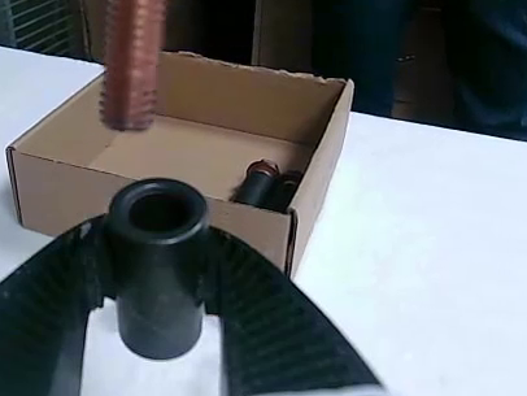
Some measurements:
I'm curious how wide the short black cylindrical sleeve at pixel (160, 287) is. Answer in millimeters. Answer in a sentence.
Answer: The true width of the short black cylindrical sleeve at pixel (160, 287) is 17mm.
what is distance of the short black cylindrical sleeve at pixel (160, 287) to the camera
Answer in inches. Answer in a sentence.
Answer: Along the camera's viewing axis, the short black cylindrical sleeve at pixel (160, 287) is 4.8in out.
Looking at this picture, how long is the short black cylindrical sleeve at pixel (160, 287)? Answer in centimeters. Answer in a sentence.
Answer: Based on the photo, the length of the short black cylindrical sleeve at pixel (160, 287) is estimated at 4.3cm.
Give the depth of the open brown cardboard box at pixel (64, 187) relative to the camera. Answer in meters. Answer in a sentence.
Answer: In camera coordinates, the open brown cardboard box at pixel (64, 187) has a depth of 0.303m.
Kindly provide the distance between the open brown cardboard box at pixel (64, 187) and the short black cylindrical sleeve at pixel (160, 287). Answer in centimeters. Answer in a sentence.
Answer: Measured in 3D, the distance from the open brown cardboard box at pixel (64, 187) to the short black cylindrical sleeve at pixel (160, 287) is 19.0cm.
